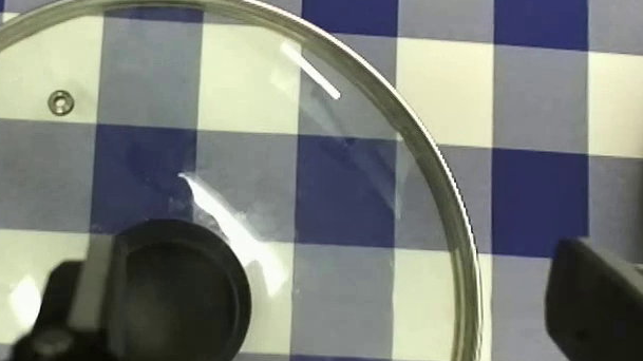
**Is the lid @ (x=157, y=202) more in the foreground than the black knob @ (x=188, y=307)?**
No

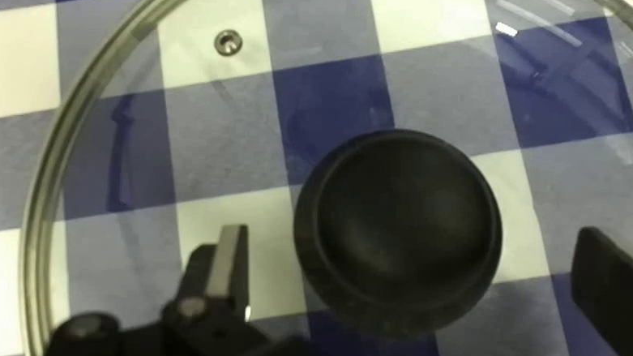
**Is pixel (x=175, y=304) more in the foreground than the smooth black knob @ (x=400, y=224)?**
Yes

